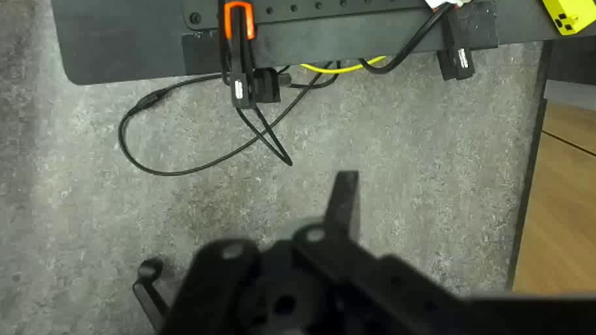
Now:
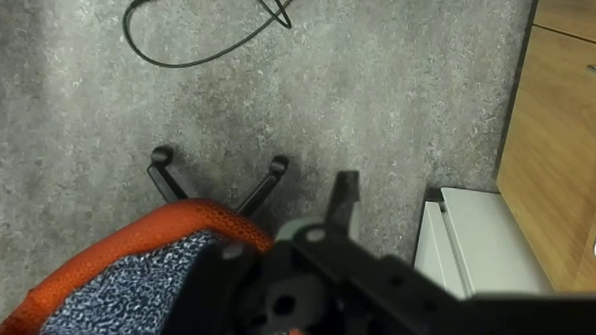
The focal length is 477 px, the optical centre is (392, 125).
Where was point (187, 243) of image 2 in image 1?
out of view
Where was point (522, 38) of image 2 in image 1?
[531, 142]
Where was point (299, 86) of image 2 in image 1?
[299, 193]
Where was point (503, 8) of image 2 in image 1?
[509, 112]
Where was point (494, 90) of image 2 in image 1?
[503, 196]
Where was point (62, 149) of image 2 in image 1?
[43, 262]
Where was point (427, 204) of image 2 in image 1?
hidden
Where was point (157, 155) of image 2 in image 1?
[144, 270]
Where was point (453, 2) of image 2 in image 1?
[457, 107]
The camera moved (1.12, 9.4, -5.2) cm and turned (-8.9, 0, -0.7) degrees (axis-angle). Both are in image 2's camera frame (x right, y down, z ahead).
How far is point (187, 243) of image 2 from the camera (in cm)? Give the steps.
Match in image 1: out of view, so can't triangulate
Depth: about 96.5 cm
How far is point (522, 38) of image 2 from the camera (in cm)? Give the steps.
Match in image 1: (531, 142)
Lens distortion: small
With the camera's turn undone = (531, 142) rotated by (8.9, 0, 0.7) degrees = (532, 69)
Disparity in y = 69 - 38 = 31 px
Pixels from centre = 69 - 125 = -56 px
Depth = (focal length * move down - pixels from centre * move ahead) / disparity = (477 * 9.4 - (-56) * (-5.2)) / 31 = (4483.8 - 291.2) / 31 = 4192.6 / 31 = 135.2 cm
